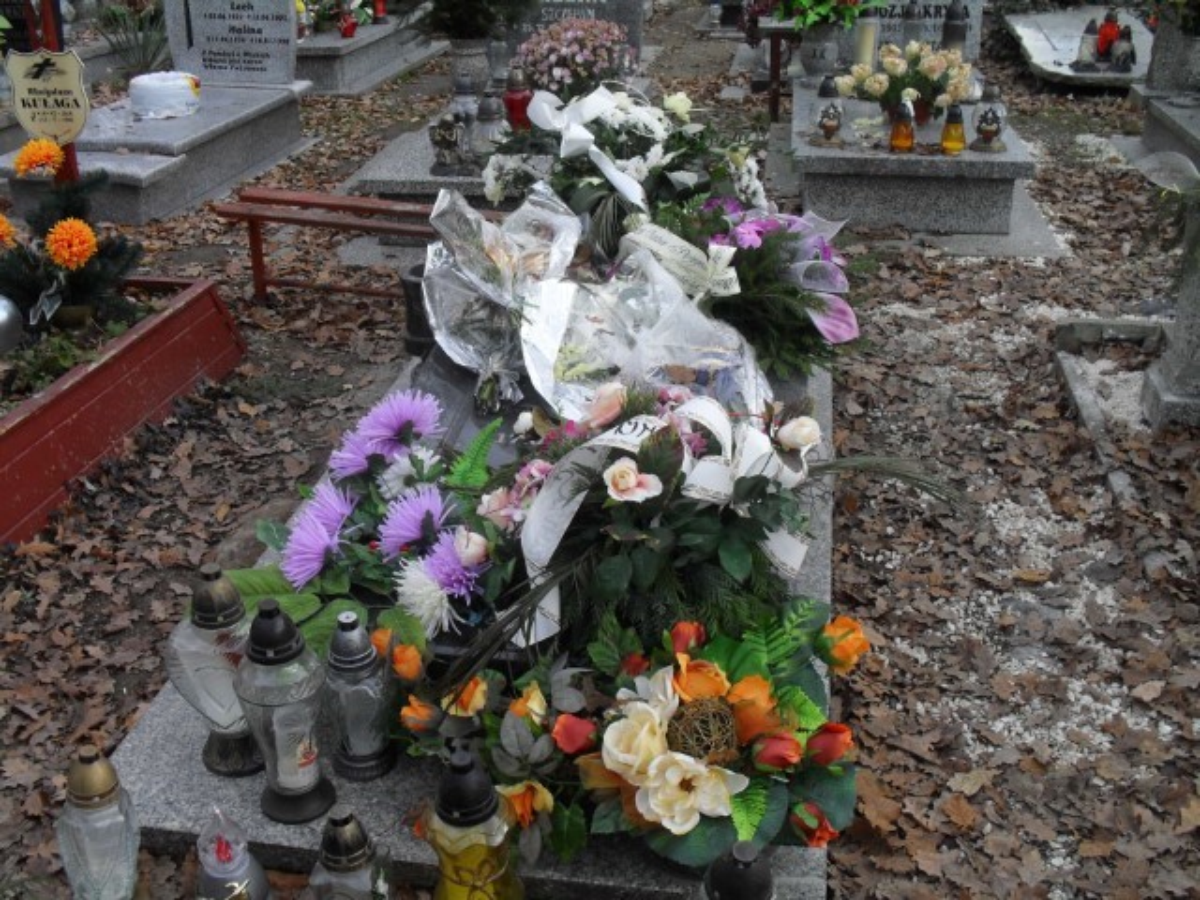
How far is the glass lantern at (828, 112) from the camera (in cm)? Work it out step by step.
Edges: (831, 75), (829, 141)
Real span ≈ 26.1 cm
Apparent span = √((831 - 829)² + (141 - 75)²) = 66 px
Focal length ≈ 1210 px
Depth = focal length × real span / apparent span = 1210 × 26.1 / 66 = 478.5 cm
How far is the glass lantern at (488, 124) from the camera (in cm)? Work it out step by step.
Edges: (499, 96), (477, 157)
Real span ≈ 25.6 cm
Apparent span = √((499 - 477)² + (157 - 96)²) = 65 px
Depth = focal length × real span / apparent span = 1210 × 25.6 / 65 = 476.6 cm
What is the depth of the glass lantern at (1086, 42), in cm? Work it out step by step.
Edges: (1089, 19), (1087, 71)
Real span ≈ 27.3 cm
Apparent span = √((1089 - 1087)² + (71 - 19)²) = 52 px
Depth = focal length × real span / apparent span = 1210 × 27.3 / 52 = 635.2 cm
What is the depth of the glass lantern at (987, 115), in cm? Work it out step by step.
Edges: (988, 84), (988, 151)
Real span ≈ 26.3 cm
Apparent span = 151 - 84 = 67 px
Depth = focal length × real span / apparent span = 1210 × 26.3 / 67 = 475.0 cm
